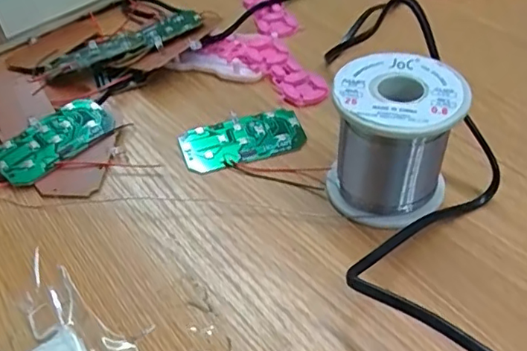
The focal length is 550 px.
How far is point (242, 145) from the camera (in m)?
0.330
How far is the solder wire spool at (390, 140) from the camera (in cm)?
27.8
